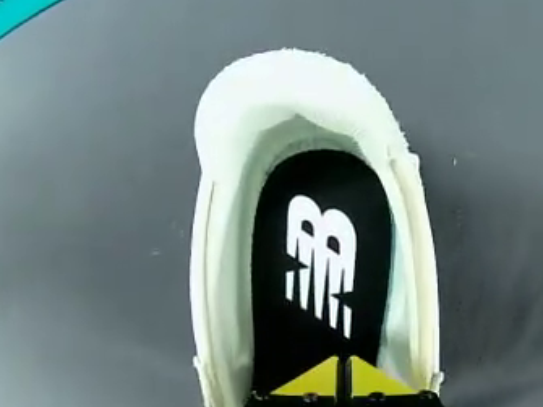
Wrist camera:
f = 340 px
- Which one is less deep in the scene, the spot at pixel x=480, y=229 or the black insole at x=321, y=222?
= black insole at x=321, y=222
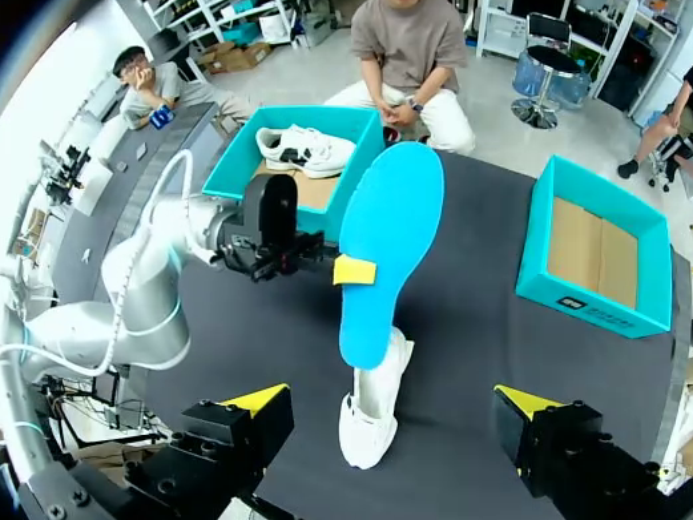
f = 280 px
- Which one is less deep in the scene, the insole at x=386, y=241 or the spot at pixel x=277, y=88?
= insole at x=386, y=241
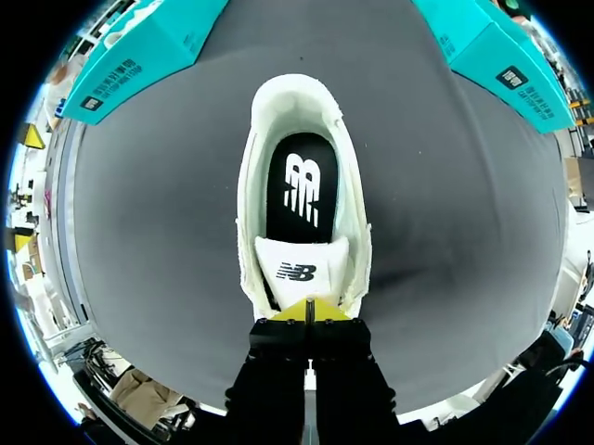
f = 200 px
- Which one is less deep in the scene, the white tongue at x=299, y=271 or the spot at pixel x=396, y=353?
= white tongue at x=299, y=271
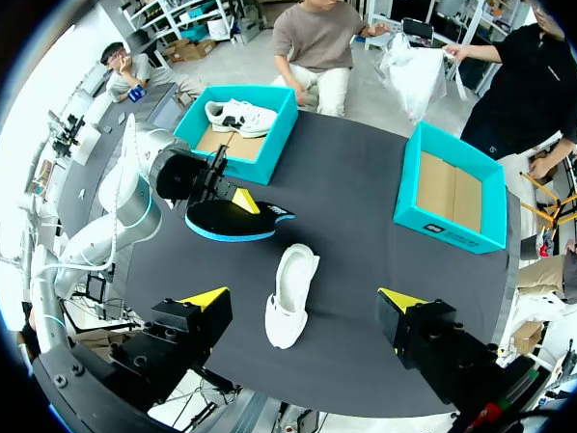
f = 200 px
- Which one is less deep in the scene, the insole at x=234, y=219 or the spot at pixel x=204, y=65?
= insole at x=234, y=219
